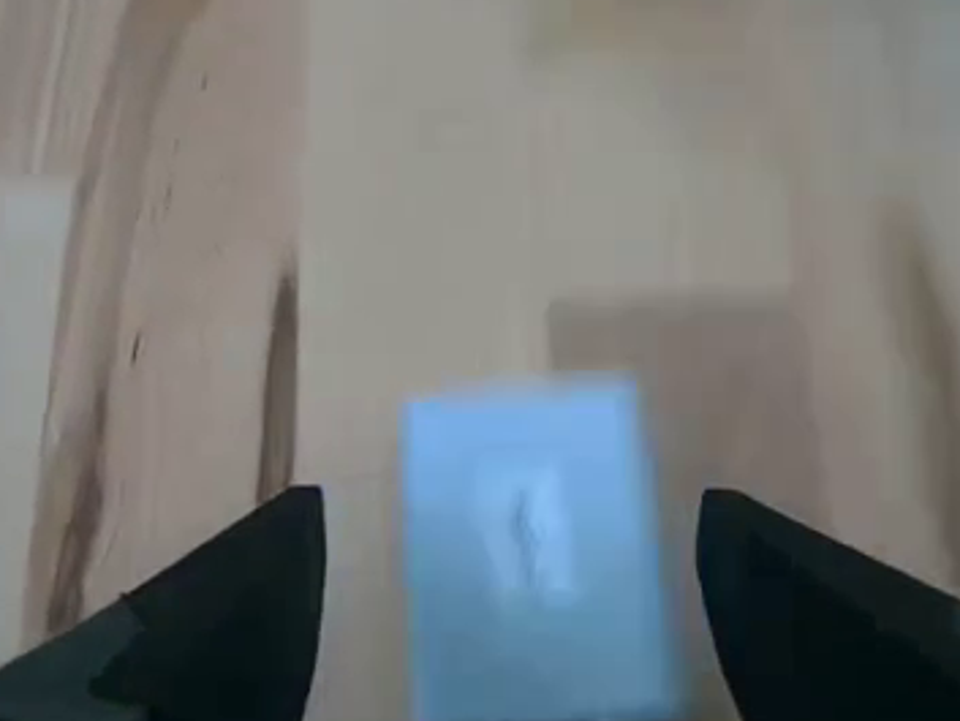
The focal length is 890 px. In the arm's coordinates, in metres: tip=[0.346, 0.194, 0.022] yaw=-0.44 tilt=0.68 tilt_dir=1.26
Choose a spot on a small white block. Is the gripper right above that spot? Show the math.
Small white block: pixel (528, 553)
Going straight down, the gripper lands at: (523, 547)
Error right in the picture ≈ 0.000 m
Error up in the picture ≈ -0.001 m
Picture right, in the arm's axes = (cos(yaw), sin(yaw)) = (cos(-0.44), sin(-0.44)) = (0.905, -0.426)
Picture up, in the arm's axes = (-sin(yaw), cos(yaw)) = (0.426, 0.905)
Move = error right × picture right + error up × picture up = 0.000 × (0.905, -0.426) + (-0.001) × (0.426, 0.905) = (0.000, -0.001) m
Goal = tip + move = (0.346, 0.194) + (0.000, -0.001) = (0.346, 0.193) m
Distance to move = √(0.000² + (-0.001)²) = 0.001 m
Lined up (within 0.02 m)? 0.001 < 0.02, so yes
